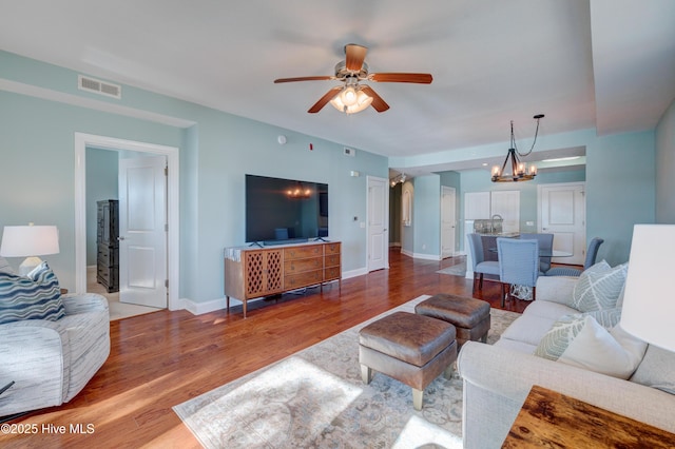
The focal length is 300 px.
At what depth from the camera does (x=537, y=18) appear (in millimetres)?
2100

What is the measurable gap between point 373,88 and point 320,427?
122 inches

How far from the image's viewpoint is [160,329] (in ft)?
10.6

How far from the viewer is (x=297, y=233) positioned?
462 cm

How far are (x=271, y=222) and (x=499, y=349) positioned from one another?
136 inches

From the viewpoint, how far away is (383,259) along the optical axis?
6.90m

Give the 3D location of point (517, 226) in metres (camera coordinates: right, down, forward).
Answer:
(5.08, 0.04, 8.40)

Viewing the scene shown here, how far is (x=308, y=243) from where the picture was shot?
4.32 metres

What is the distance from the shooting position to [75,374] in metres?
1.99

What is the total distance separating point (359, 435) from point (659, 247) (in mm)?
1635

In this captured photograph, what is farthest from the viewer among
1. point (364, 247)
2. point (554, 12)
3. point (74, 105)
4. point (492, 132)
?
point (364, 247)

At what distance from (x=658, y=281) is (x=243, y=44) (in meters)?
2.81

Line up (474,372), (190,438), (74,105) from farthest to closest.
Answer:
(74,105) → (190,438) → (474,372)

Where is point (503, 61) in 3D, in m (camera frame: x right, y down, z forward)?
(1.50, -1.47, 2.68)

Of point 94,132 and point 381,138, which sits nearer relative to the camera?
point 94,132

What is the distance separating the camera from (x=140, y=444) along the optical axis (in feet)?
5.37

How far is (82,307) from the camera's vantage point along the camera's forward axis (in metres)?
2.37

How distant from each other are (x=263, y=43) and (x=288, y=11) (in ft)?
1.56

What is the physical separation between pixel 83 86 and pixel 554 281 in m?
4.85

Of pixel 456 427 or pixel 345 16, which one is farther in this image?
pixel 345 16

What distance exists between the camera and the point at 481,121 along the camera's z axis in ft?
14.2

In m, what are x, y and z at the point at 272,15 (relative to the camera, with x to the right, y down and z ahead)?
(-0.45, -1.46, 2.07)

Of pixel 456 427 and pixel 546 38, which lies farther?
pixel 546 38
